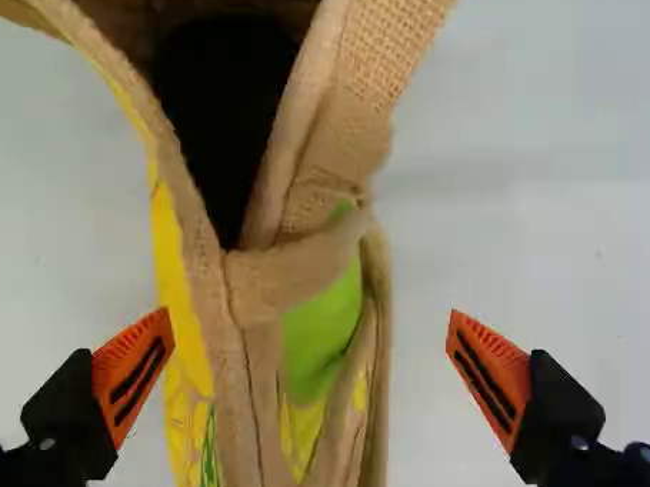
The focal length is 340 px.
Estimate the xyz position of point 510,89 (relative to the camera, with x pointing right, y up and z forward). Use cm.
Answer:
(20.3, 17.0, 38.5)

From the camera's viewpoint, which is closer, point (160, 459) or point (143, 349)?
point (143, 349)

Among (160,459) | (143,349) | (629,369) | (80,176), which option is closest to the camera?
(143,349)

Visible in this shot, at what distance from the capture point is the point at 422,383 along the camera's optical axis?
416 mm

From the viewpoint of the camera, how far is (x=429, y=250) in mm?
397

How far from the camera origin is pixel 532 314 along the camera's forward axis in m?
0.422

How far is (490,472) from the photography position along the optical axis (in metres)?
0.443

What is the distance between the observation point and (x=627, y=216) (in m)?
0.421

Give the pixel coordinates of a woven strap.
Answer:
(412,13)

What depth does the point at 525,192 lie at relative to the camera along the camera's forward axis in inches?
15.82

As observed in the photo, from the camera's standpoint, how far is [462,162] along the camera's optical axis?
389mm

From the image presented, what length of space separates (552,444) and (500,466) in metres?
0.430

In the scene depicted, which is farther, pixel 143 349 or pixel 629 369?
pixel 629 369

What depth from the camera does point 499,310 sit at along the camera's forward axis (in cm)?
41.6

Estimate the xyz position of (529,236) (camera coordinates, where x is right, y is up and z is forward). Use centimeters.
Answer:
(23.7, 0.9, 40.9)

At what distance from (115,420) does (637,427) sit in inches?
24.69

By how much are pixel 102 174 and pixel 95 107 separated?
67mm

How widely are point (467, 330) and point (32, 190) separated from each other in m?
0.420
